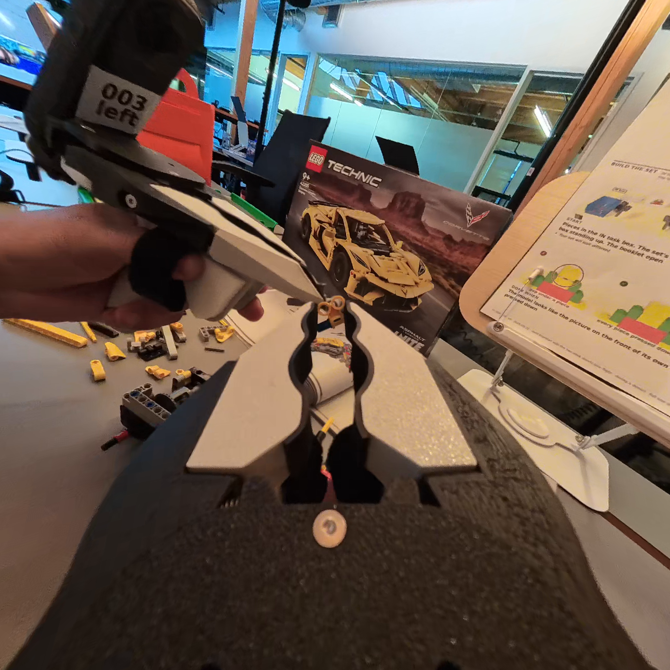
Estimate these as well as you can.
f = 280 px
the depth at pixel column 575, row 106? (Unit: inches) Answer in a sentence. From where the picture was taken, pixel column 575, row 106 is about 43.0 inches away.
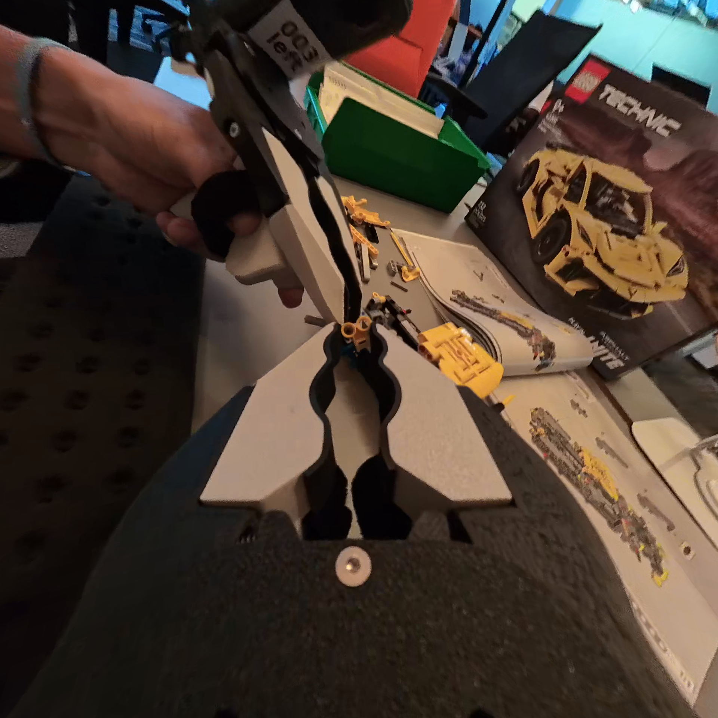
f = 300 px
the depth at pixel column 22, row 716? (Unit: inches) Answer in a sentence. From where the picture was taken, pixel column 22, row 716 is about 1.5 inches away.
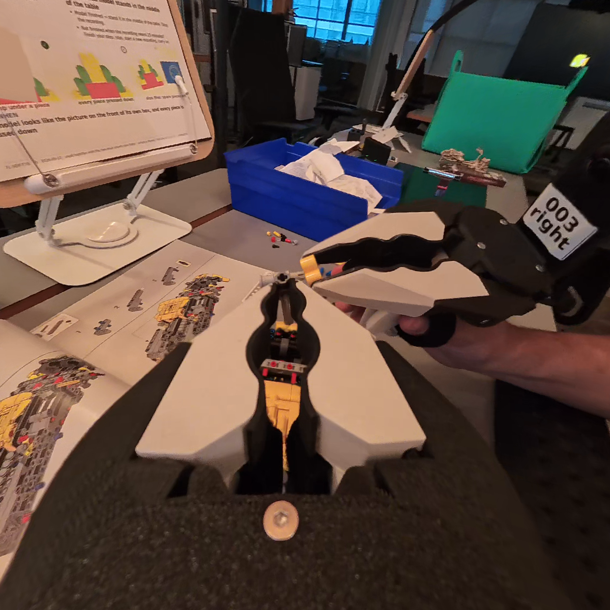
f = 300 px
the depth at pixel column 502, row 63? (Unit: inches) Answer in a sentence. From where the picture was taken, pixel column 502, row 63 is about 209.0 inches away.
